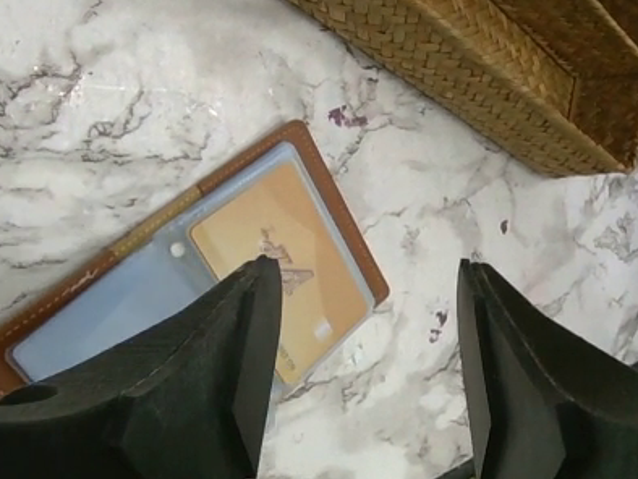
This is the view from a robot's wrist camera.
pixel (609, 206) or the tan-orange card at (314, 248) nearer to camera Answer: The tan-orange card at (314, 248) is nearer.
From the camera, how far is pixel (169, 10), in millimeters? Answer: The camera is 256 millimeters from pixel (169, 10).
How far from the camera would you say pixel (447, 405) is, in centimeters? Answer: 37.6 centimeters from the camera.
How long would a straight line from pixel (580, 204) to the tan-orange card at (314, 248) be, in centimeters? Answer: About 26.2 centimeters apart.
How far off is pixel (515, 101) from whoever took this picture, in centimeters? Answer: 31.9 centimeters, roughly.
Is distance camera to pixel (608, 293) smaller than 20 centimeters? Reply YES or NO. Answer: NO
